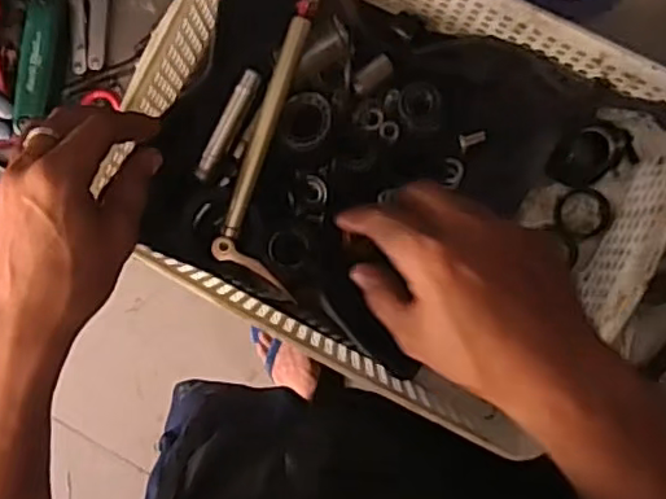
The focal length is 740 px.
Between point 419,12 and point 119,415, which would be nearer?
point 419,12

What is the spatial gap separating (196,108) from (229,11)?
71 mm

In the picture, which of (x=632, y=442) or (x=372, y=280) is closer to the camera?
(x=632, y=442)

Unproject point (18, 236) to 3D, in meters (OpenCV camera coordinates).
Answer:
(-0.160, -0.007, 0.356)

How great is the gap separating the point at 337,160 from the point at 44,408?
0.862 feet

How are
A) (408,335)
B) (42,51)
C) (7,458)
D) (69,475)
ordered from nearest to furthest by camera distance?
(7,458) < (408,335) < (42,51) < (69,475)

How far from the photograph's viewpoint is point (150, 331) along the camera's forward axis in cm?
137.2

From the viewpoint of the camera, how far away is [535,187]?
0.532 metres

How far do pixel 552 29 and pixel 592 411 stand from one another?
0.235 m

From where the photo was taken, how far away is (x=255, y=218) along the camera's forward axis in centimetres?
51.5

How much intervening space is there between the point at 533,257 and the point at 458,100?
6.65 inches

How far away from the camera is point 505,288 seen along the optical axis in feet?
1.240

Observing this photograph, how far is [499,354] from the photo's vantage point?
37.5 cm

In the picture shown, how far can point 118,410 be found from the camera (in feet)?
4.495

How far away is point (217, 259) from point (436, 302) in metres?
0.186

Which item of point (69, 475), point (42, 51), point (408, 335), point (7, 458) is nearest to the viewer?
point (7, 458)

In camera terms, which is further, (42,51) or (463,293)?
(42,51)

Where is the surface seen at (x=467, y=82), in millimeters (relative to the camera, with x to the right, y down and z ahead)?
(88, -113, 521)

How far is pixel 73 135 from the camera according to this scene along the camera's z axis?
1.217ft

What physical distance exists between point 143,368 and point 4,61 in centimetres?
93.5

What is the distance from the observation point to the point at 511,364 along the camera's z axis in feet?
1.228

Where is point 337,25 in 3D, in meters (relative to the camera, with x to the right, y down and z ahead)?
(0.001, -0.151, 0.507)

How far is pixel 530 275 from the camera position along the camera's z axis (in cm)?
38.4
